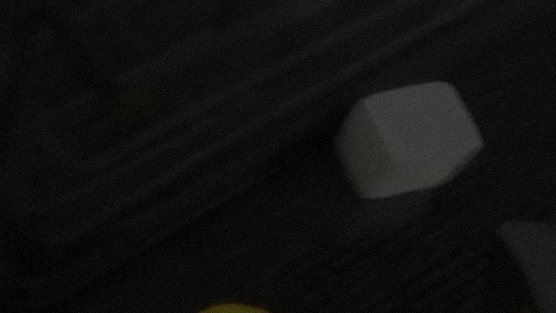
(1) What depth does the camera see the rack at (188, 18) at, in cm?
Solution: Approximately 47.6 centimetres.
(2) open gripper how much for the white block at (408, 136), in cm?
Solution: About 5.1 centimetres, judging by the image.
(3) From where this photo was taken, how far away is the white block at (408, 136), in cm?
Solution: That's 43.4 centimetres.
